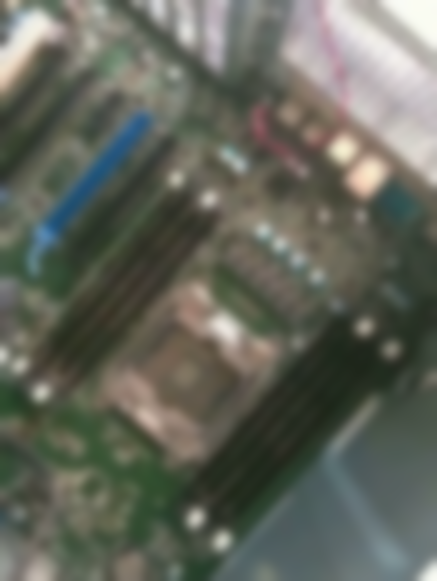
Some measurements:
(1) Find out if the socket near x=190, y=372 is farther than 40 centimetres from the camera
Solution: nope
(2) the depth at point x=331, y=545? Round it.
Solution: 24 centimetres
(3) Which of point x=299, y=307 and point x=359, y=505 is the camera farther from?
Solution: point x=299, y=307
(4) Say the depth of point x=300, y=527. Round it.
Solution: 27 centimetres
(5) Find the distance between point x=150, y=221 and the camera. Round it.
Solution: 31 centimetres
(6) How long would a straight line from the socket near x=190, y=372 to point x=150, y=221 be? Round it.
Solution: 9 centimetres
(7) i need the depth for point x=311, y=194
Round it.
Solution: 31 centimetres
